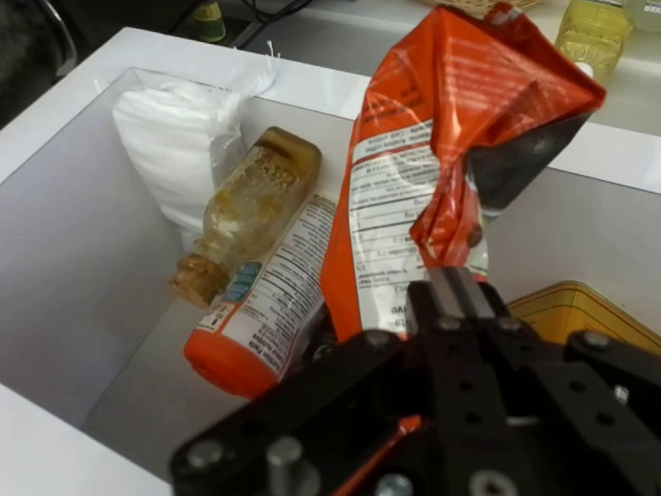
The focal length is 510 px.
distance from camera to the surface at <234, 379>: 0.294 metres.
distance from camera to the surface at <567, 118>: 0.164 metres.
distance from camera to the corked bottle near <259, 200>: 0.305 metres.
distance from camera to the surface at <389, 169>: 0.185 metres.
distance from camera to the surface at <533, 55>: 0.165 metres.
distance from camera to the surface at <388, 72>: 0.186 metres.
